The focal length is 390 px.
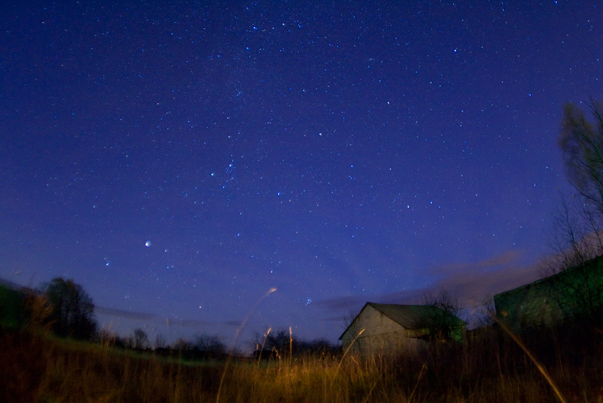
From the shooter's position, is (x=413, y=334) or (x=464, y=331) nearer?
(x=464, y=331)

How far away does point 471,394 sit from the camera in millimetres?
8570

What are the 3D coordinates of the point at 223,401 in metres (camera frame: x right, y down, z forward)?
(-1.75, 4.50, 8.88)

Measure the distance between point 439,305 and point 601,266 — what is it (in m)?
14.7

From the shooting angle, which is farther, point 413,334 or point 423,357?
point 413,334

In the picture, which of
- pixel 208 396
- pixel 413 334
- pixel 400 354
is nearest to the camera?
pixel 208 396

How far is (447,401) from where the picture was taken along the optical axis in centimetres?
849

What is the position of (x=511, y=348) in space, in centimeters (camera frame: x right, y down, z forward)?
(663, 465, 1245)

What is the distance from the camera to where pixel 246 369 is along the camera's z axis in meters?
11.6

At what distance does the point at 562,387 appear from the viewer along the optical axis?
8.27 m

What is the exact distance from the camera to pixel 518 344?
1238 cm

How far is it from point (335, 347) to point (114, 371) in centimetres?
1131

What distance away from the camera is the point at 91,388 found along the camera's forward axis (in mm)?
7906

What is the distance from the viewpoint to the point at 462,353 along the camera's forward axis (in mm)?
12062

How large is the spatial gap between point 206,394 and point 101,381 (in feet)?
7.72

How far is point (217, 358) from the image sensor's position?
13.1 meters

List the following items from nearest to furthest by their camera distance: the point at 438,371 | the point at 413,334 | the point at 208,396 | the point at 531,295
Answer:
the point at 208,396 → the point at 438,371 → the point at 531,295 → the point at 413,334

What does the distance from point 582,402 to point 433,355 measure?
5.20 meters

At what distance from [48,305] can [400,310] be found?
38734 millimetres

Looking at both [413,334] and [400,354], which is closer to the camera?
[400,354]

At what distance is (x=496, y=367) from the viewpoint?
10.8 meters

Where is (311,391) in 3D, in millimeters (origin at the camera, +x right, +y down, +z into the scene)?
(243, 4815, 10000)

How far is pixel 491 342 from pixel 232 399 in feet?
25.5
